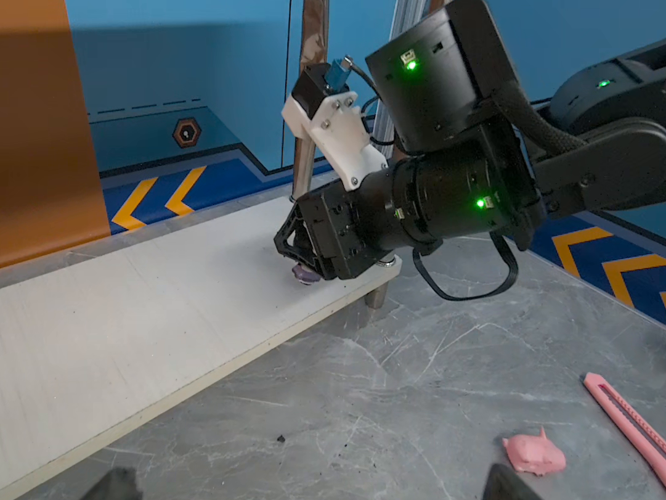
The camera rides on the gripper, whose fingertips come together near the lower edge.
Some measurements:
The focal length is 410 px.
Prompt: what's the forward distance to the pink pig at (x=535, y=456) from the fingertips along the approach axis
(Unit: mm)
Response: About 187 millimeters.

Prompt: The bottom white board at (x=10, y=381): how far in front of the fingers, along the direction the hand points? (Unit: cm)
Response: The bottom white board at (x=10, y=381): 19.0 centimeters.

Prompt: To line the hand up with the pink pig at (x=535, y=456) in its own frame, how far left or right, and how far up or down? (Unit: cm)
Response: To line the gripper up with the pink pig at (x=535, y=456) in its own frame, it should move 20.3 centimeters to the right and 22.7 centimeters down.

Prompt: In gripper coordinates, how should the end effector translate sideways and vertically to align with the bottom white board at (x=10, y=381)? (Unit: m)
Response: It's 0.232 meters to the left and 0.143 meters down in the gripper's frame.

